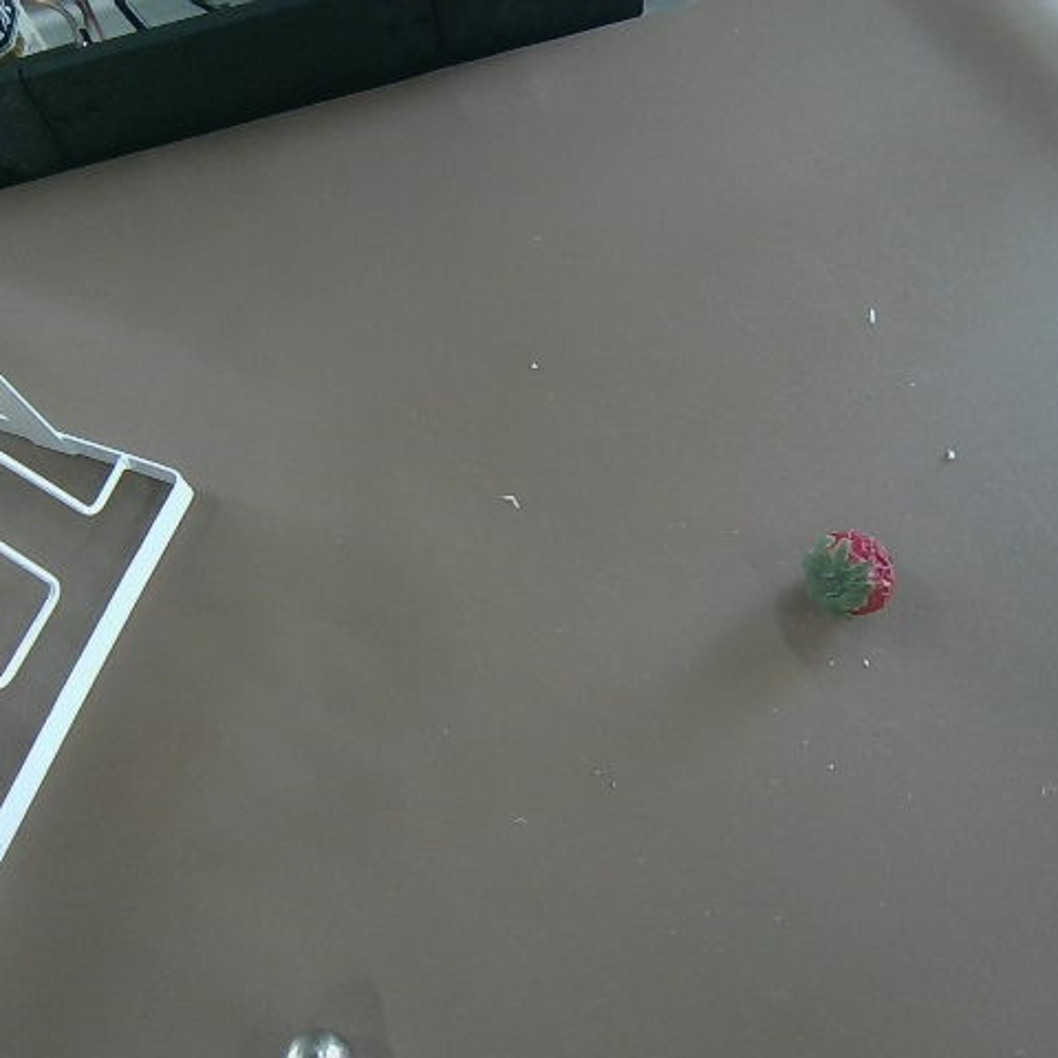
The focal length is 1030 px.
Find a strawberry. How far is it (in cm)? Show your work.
Position in the image: (849, 567)
Opposite edges: (805, 574), (893, 574)
Apparent size = 893 - 805 = 88 px
Actual size ≈ 3.1 cm
Distance = focal length * actual size / apparent size = 1030 * 3.1 / 88 = 36.3 cm
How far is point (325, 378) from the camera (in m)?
0.43
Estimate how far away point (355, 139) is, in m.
0.48
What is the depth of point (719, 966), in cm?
34.0
